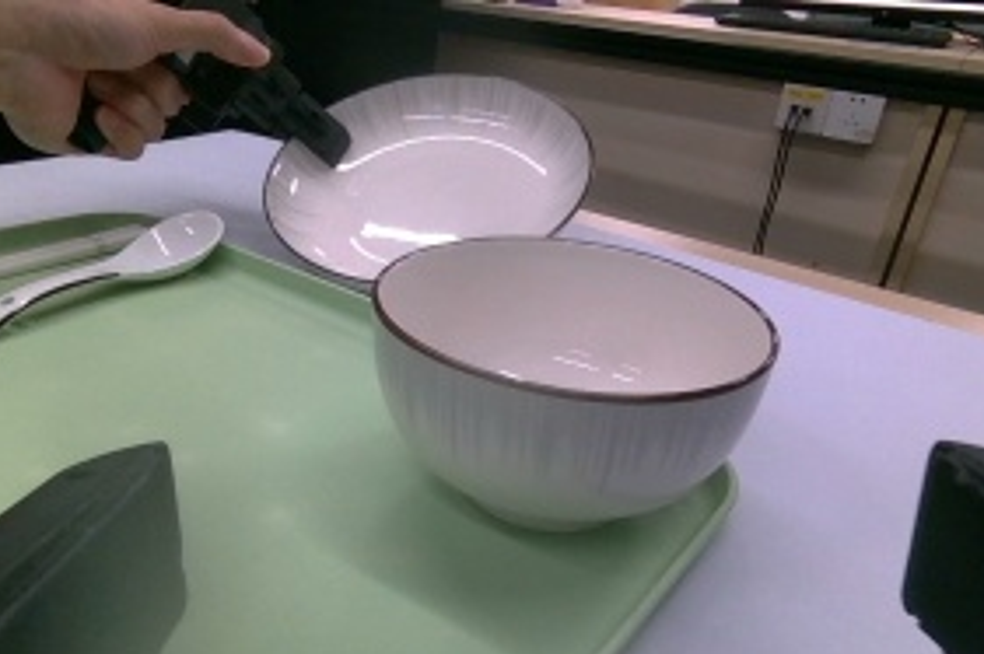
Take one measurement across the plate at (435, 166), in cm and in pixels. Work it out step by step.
Actual span ~ 18.5 cm
Edges: (268, 210), (580, 128)
Apparent span = sqrt((580 - 268)**2 + (210 - 128)**2) = 323 px
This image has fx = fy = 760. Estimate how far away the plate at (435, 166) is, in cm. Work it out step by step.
Distance = focal length * actual span / apparent span = 760 * 18.5 / 323 = 43.5 cm
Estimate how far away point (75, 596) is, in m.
0.066
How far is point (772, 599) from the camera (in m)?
0.220
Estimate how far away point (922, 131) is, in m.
1.301
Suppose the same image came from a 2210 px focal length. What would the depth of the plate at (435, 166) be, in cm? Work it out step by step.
Distance = focal length * actual span / apparent span = 2210 * 18.5 / 323 = 126.6 cm
